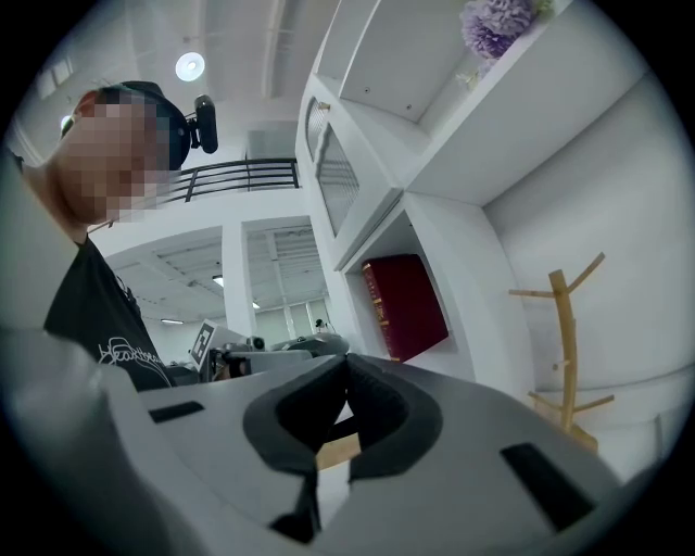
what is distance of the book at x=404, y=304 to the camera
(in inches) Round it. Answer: 14 inches
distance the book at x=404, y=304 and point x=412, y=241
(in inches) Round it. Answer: 5 inches
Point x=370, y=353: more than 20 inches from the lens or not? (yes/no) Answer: No
